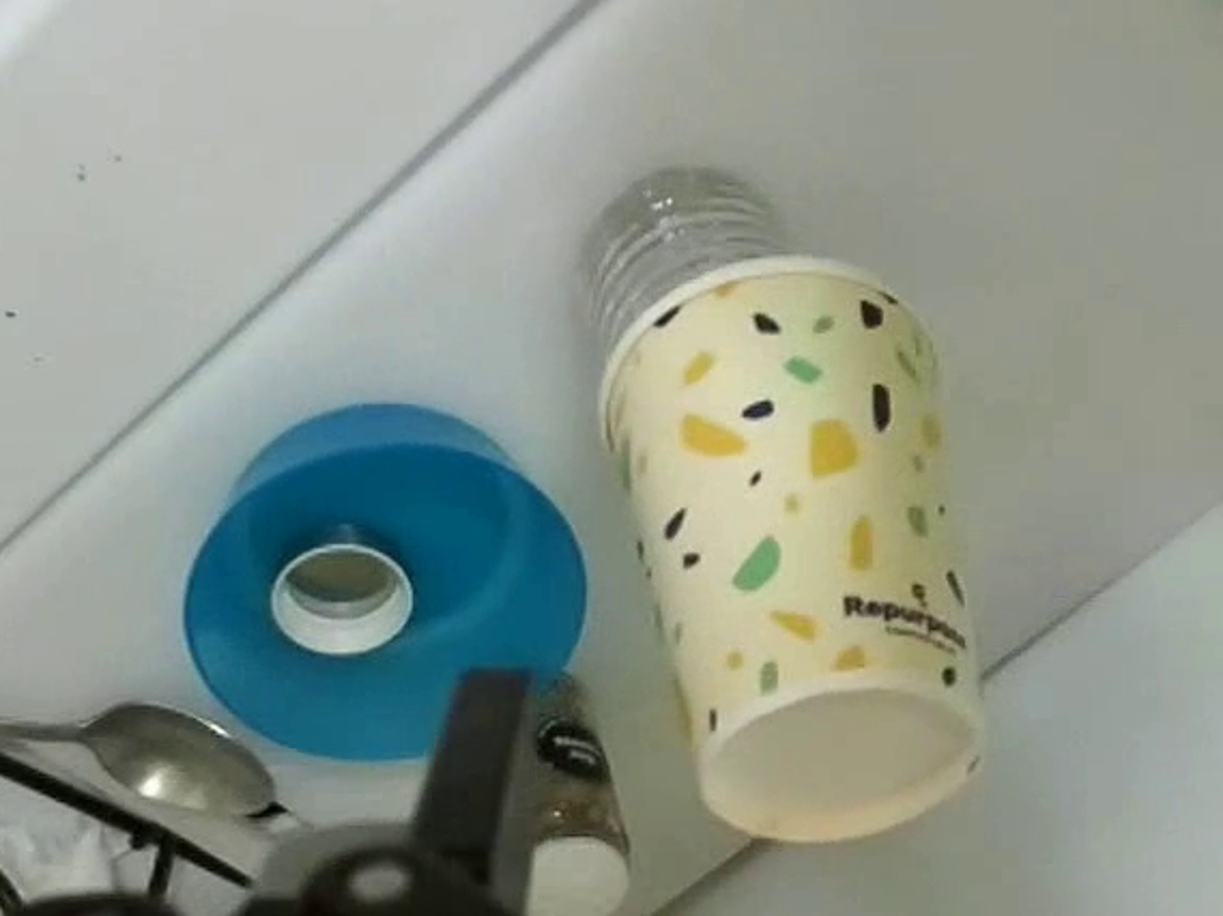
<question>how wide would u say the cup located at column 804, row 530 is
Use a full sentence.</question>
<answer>The cup located at column 804, row 530 is roughly 6.9 centimeters across.</answer>
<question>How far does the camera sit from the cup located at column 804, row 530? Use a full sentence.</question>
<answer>The cup located at column 804, row 530 appears at a camera distance of 33.0 centimeters.</answer>
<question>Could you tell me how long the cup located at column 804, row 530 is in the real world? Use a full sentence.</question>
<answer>Based on the photo, the length of the cup located at column 804, row 530 is estimated at 13.5 centimeters.</answer>
